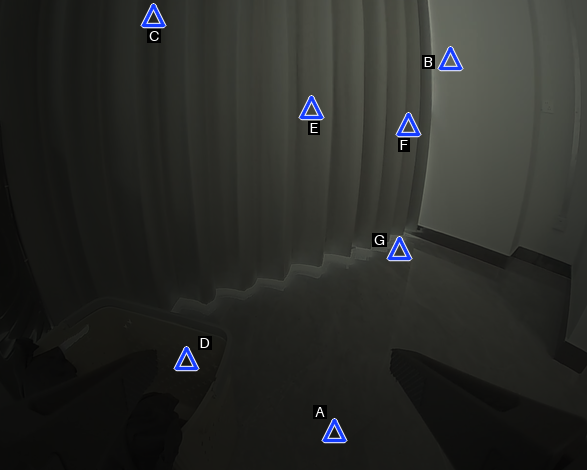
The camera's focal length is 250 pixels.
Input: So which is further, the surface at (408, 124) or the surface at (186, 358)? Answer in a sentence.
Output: For the surface at (408, 124) versus the surface at (186, 358), the deeper object is the surface at (408, 124).
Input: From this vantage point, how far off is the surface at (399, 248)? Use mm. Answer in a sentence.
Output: The z-distance from the camera to the surface at (399, 248) is 1688 millimetres.
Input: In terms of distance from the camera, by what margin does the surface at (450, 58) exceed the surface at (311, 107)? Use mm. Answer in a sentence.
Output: From the viewpoint, the surface at (450, 58) is farther than the surface at (311, 107) by approximately 271 millimetres.
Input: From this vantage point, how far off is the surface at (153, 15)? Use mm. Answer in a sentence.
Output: Measured from the camera, the surface at (153, 15) is 594 millimetres away.
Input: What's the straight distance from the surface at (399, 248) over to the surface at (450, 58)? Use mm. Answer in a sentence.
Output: The surface at (399, 248) and the surface at (450, 58) sit about 1369 millimetres from each other.
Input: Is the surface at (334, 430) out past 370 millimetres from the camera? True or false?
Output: true
